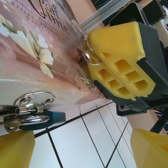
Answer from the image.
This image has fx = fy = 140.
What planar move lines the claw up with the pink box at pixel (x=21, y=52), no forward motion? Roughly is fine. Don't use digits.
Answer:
Three centimetres left; six centimetres up
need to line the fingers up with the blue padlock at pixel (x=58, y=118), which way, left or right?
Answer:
Left
